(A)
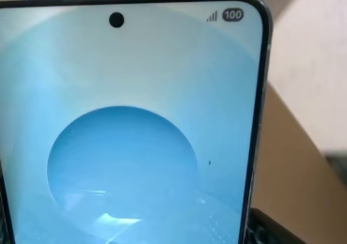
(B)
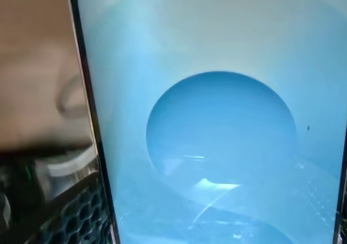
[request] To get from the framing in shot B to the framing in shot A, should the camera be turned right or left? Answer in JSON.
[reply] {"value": "right"}
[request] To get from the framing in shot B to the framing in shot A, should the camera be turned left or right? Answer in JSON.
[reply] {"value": "right"}
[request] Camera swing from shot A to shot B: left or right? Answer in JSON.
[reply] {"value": "left"}
